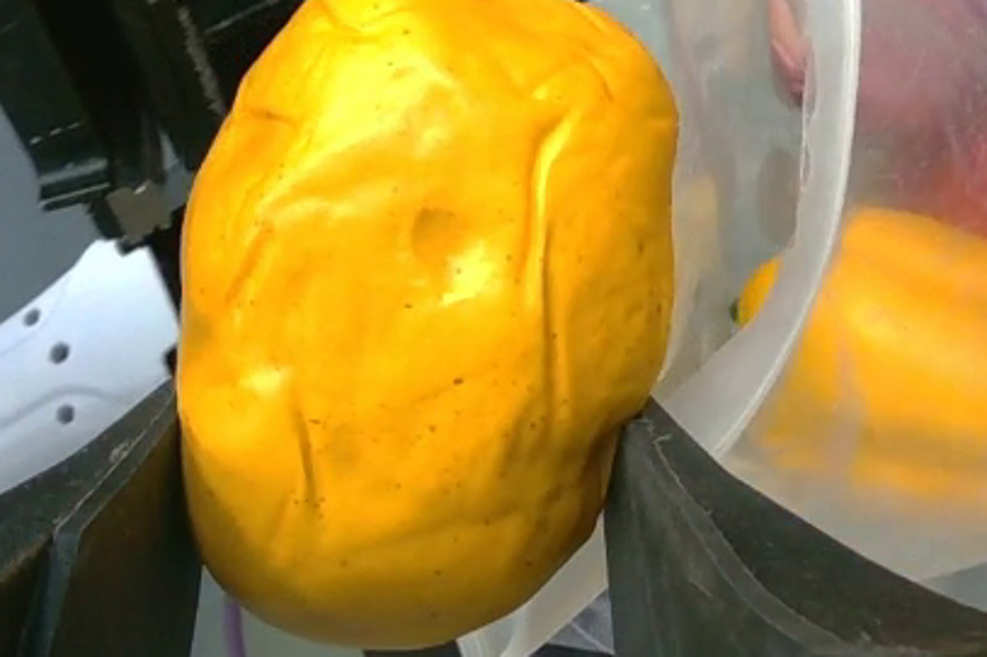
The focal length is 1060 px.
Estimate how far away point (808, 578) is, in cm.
7.8
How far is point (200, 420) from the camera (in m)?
0.117
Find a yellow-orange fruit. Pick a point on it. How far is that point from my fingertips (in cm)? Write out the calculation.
Where the fingertips would meet: at (412, 401), depth ≈ 14.9 cm
Yellow-orange fruit: at (425, 287), depth ≈ 11.3 cm
Ahead = object depth - fingertip depth = 11.3 - 14.9 = -3.6 cm
Right of the fingertips ≈ 0.3 cm
Down from the fingertips ≈ -1.7 cm
Straight-line distance = √(ahead² + right² + down²) = √((-3.6)² + 0.3² + (-1.7)²) = 4.0 cm
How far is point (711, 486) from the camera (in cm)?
10.2
